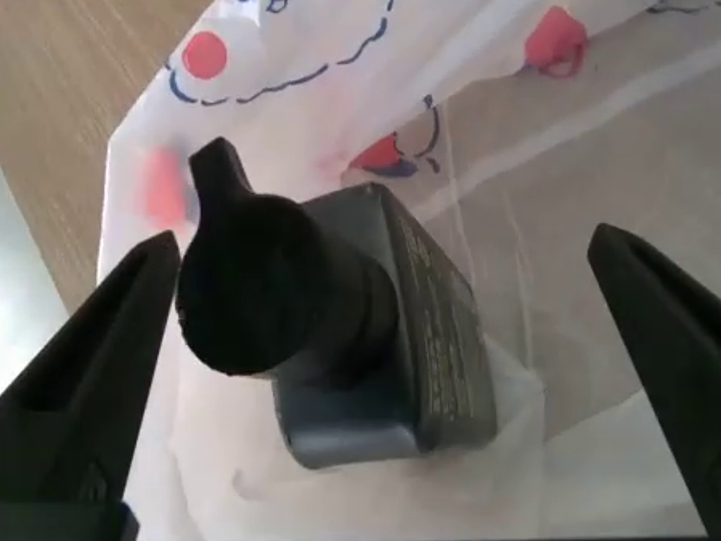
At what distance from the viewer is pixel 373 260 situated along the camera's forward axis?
0.105 meters

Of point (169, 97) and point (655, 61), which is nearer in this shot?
point (169, 97)

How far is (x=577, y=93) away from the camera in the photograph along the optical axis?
0.204m

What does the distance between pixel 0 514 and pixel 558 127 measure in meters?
0.205

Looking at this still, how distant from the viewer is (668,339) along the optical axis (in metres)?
0.091

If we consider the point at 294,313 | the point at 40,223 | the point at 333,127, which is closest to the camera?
the point at 294,313

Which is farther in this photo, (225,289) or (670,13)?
(670,13)

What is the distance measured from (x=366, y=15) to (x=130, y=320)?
0.095 meters

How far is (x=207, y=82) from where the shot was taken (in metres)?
0.134

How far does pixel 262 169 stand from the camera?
0.161 metres

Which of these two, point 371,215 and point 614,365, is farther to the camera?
point 614,365

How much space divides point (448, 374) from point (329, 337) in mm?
53

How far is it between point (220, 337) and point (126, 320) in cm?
2.1

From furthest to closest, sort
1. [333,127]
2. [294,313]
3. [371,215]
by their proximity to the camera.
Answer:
[333,127] > [371,215] > [294,313]

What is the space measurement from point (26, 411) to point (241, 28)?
0.326 ft

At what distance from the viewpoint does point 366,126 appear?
0.170 meters

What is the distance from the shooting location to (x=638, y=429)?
0.530 feet

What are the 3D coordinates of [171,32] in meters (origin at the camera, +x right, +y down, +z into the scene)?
(-0.105, -0.131, 0.285)

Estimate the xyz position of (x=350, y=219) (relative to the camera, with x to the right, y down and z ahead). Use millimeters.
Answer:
(-2, -11, 116)

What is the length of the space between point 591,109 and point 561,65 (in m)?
0.022

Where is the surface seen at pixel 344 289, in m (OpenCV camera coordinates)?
(-0.003, 0.003, 0.082)

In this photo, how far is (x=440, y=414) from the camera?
0.112 metres

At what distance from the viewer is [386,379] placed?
10.5 cm
